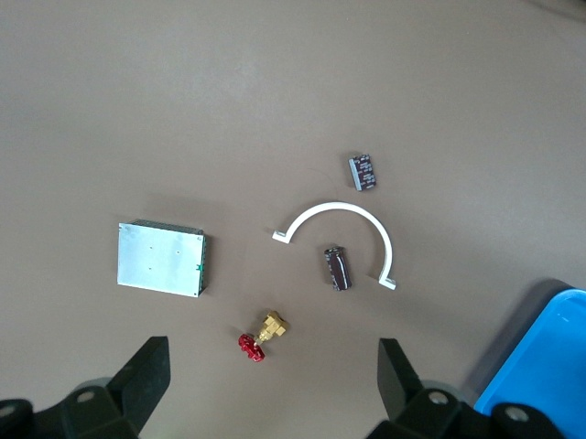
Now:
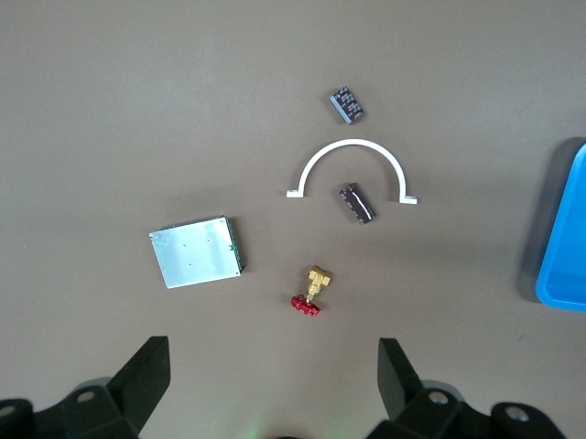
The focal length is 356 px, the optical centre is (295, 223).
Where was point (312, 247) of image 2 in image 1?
[279, 293]
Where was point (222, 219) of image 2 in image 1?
[200, 237]
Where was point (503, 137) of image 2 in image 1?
[494, 256]
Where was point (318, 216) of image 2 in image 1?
[295, 265]
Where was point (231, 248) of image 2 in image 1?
[198, 267]
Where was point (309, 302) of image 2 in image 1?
[256, 345]
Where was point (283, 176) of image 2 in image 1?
[276, 215]
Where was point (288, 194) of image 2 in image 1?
[275, 235]
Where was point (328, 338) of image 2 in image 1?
[261, 386]
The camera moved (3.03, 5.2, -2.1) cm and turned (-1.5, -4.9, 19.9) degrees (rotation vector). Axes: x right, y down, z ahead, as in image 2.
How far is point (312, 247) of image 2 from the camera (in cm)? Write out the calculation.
Same point in image 1: (279, 293)
Lens distortion: small
With the camera's turn undone = (279, 293) rotated by (1.5, 4.9, -19.9) degrees = (332, 280)
Parallax in y = 280 - 247 = 33 px
Pixels from centre = 280 - 223 = 57 px
Depth = (focal length * move down - pixels from centre * move ahead) / parallax = (356 * 5.2 - 57 * (-2.1)) / 33 = (1851.2 - (-119.7)) / 33 = 1970.9 / 33 = 59.7 cm
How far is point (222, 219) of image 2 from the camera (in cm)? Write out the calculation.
Same point in image 1: (200, 237)
Lens distortion: small
With the camera's turn undone = (200, 237) rotated by (1.5, 4.9, -19.9) degrees = (240, 253)
Parallax in y = 253 - 219 = 34 px
Pixels from centre = 253 - 223 = 30 px
Depth = (focal length * move down - pixels from centre * move ahead) / parallax = (356 * 5.2 - 30 * (-2.1)) / 34 = (1851.2 - (-63)) / 34 = 1914.2 / 34 = 56.3 cm
